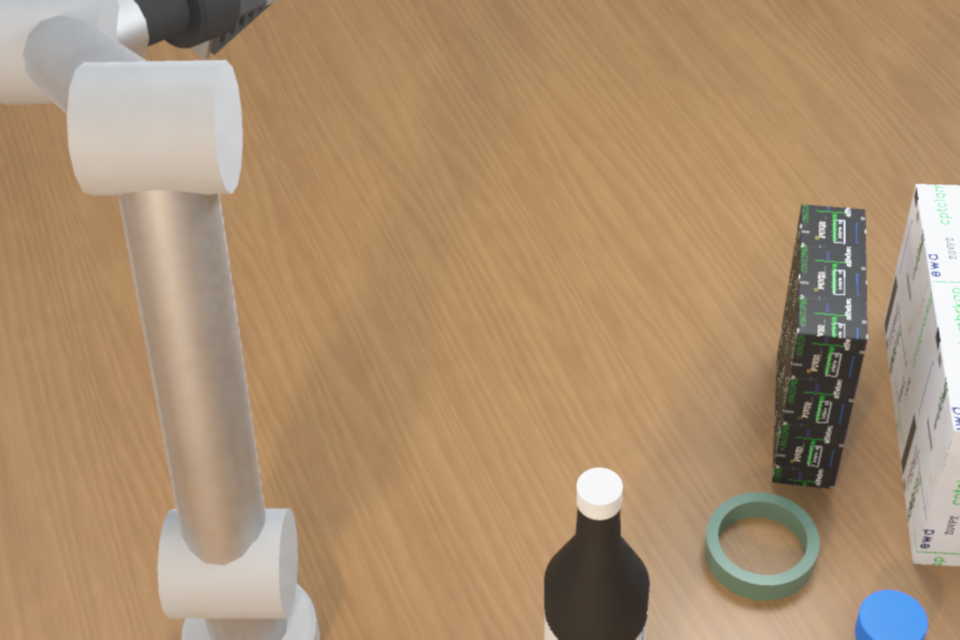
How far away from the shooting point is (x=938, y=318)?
1234 millimetres

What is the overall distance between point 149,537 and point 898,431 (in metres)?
0.689

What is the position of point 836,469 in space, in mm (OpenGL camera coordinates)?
(316, -132, -1325)

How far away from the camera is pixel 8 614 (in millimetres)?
1293

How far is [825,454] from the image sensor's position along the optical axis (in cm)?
131.2

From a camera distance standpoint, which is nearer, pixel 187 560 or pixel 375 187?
pixel 187 560

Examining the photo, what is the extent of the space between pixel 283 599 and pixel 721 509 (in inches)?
15.76

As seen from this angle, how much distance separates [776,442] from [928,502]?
0.154 metres

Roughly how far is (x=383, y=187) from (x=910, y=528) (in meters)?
0.674

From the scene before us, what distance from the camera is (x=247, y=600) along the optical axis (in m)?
1.132

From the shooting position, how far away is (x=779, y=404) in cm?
135.0

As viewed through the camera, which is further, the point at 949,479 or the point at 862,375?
the point at 862,375

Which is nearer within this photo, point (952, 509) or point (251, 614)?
point (251, 614)

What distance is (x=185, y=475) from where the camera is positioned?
42.66 inches

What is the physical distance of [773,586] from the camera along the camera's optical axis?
4.120 ft

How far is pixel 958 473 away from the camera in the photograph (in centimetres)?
119.3

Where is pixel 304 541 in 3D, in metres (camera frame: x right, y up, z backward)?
(-0.156, -0.197, -1.332)
